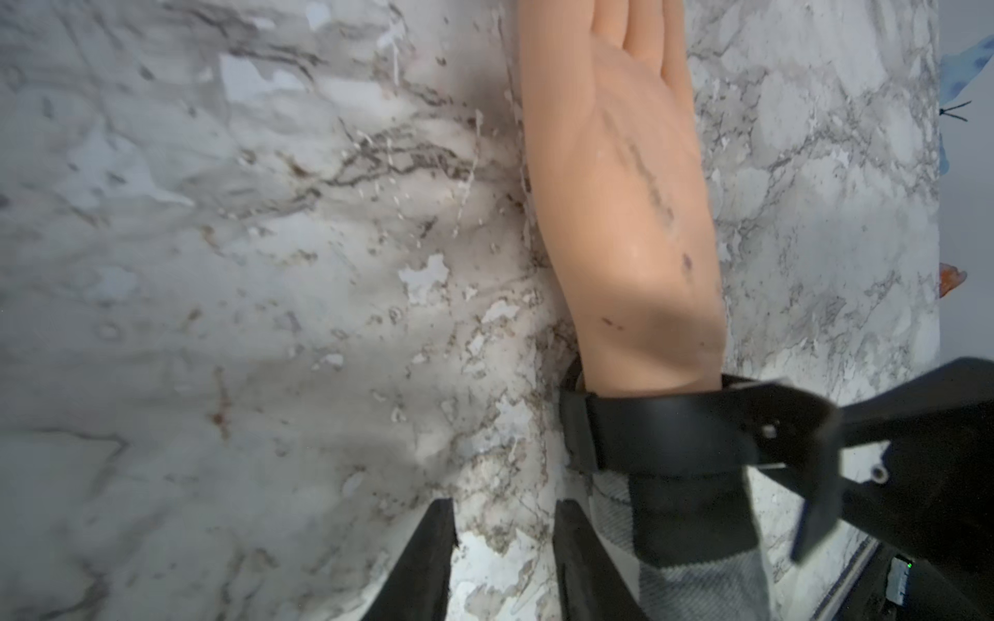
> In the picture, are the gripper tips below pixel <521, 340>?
Yes.
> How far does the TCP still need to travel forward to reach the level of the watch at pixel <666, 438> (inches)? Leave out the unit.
0.3
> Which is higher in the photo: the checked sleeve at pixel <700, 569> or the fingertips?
The fingertips.
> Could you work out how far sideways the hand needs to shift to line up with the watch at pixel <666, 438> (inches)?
1.7 to the right
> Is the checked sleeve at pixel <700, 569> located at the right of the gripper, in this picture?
Yes.
